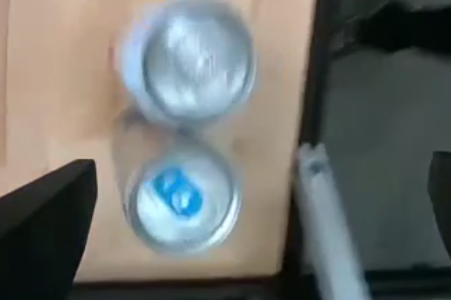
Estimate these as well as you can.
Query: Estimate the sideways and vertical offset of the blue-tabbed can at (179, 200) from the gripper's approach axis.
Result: It's 2.5cm left and 5.3cm down in the gripper's frame.
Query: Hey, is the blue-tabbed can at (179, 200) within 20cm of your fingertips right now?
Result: Yes
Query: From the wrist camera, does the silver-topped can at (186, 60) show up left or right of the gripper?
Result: My answer: left.
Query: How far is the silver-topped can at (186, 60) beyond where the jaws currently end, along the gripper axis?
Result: 10.0cm forward.
